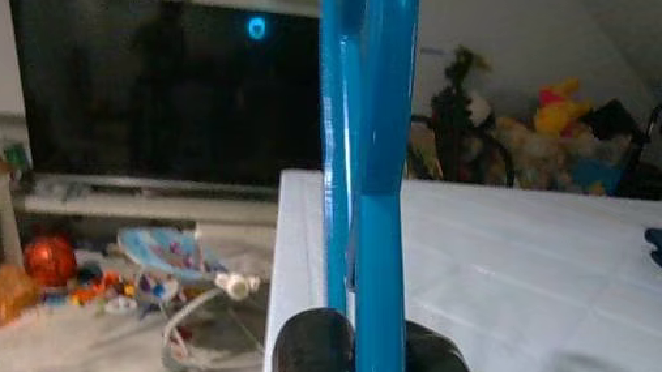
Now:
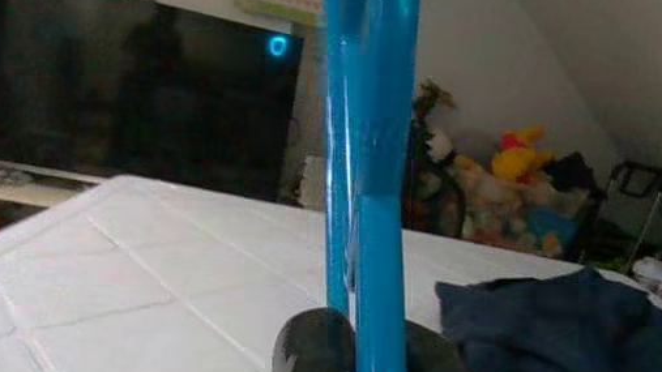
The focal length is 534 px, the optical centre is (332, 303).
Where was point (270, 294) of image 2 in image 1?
[504, 254]
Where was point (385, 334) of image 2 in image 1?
on the gripper
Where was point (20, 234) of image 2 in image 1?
[285, 227]
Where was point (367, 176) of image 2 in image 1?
on the gripper
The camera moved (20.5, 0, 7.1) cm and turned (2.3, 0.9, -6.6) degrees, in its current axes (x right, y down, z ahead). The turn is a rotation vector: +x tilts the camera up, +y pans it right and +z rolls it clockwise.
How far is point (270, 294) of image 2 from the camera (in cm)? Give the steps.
Same point in image 1: (504, 254)
Lens distortion: small
Corrected for the turn = (504, 254) rotated by (-2.3, -0.9, 6.6) degrees = (498, 295)
Disparity in x = 498 - 270 = 228 px
Pixels from centre = 498 - 332 = 166 px
Depth = (focal length × move right - pixels from centre × move ahead) / disparity = (534 × 20.5 - 166 × 7.1) / 228 = (10947 - 1178.6) / 228 = 9768.4 / 228 = 42.8 cm
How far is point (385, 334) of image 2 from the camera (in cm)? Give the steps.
Same point in image 1: it moves with the camera, so can't triangulate
Depth ≈ 6.9 cm
